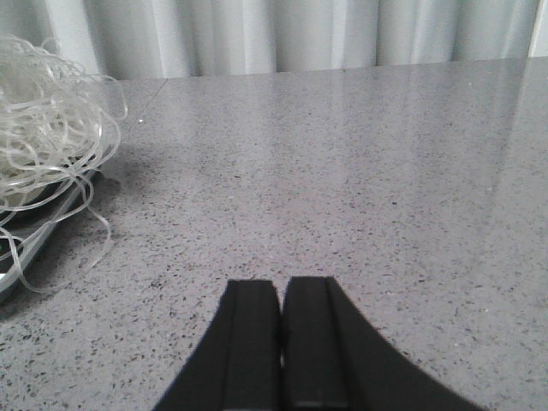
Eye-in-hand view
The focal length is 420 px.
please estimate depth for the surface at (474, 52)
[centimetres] It's 67.5 centimetres away.
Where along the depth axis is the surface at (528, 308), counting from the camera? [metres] Depth: 0.209 metres.
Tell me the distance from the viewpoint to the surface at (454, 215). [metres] Roughly 0.285 metres.
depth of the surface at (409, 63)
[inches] That's 26.6 inches.
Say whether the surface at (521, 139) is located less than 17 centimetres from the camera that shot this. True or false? False.
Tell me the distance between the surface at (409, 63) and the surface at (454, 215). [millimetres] The distance is about 460 millimetres.
